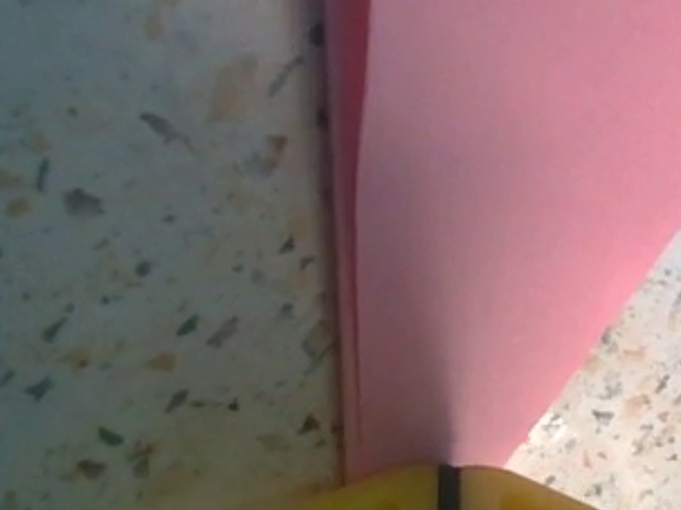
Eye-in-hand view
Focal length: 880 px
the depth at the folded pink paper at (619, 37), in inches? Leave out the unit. 3.2
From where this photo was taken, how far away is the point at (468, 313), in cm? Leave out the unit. 8.8
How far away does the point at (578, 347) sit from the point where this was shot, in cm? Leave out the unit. 9.9
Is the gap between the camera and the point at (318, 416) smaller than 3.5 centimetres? No.
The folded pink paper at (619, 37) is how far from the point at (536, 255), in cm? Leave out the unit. 2.4
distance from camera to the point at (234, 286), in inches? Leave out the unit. 2.9
